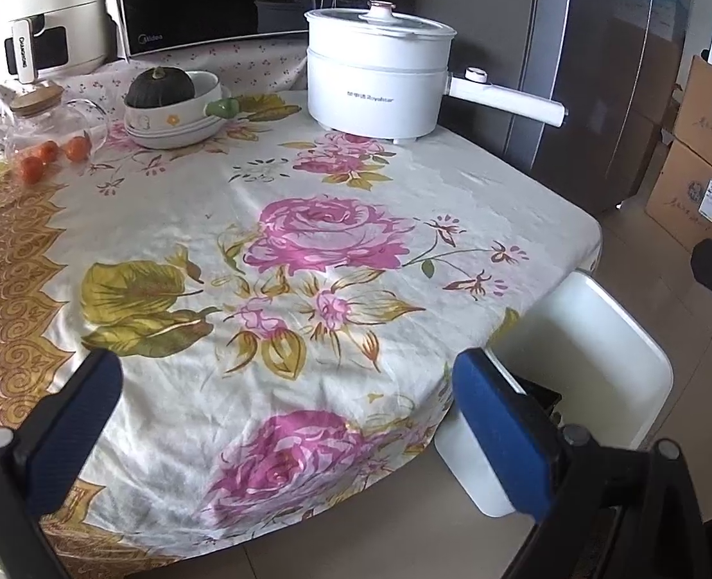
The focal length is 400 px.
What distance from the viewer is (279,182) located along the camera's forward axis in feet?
1.491

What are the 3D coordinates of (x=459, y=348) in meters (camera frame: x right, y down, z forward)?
(0.084, 0.048, 0.308)

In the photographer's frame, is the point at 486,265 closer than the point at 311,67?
Yes

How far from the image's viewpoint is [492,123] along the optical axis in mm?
683

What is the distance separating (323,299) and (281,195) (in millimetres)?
159

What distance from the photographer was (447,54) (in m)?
0.501

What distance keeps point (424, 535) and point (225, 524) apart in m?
0.325

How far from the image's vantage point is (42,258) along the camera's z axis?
0.318 meters

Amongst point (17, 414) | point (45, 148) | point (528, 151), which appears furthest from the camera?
point (528, 151)

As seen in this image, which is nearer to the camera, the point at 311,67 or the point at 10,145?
the point at 10,145

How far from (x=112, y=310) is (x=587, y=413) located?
62.4 centimetres

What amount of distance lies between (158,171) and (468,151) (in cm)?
45.8

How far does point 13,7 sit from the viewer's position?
332 mm

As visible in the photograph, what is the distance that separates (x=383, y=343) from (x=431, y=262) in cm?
11.1

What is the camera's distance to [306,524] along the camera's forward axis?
1.528 ft

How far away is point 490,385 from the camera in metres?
0.099

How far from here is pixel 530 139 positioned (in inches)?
24.45

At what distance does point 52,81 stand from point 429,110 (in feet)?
2.090

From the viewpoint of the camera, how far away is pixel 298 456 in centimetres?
26.0

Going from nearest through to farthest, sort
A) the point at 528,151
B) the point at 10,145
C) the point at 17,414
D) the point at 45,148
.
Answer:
the point at 17,414 → the point at 10,145 → the point at 45,148 → the point at 528,151

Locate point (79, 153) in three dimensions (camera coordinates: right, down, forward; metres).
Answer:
(-0.395, -0.190, 0.442)

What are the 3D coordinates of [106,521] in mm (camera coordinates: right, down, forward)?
(-159, 169, 198)

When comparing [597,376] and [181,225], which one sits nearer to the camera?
[181,225]
